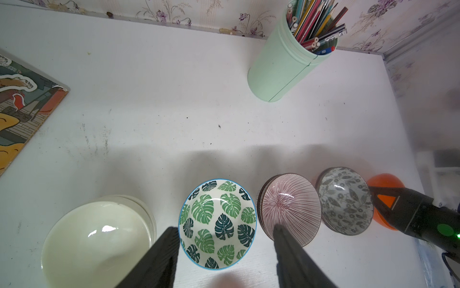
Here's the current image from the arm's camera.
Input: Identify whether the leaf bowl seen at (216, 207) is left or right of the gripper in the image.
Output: Hmm, left.
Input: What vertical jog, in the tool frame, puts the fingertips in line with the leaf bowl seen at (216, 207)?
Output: Move the gripper 14 centimeters down.
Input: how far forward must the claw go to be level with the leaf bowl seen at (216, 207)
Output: 15 centimeters forward.
